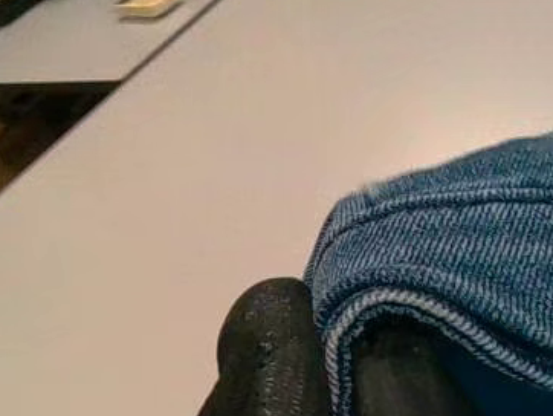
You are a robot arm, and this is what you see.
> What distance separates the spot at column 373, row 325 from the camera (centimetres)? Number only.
7.3
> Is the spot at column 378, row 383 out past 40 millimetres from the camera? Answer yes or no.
Yes
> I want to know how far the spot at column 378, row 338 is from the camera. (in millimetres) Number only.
71
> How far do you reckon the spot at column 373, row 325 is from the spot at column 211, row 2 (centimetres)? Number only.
71.4
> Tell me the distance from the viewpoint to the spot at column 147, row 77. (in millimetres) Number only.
650
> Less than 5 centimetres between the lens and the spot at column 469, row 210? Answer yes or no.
No
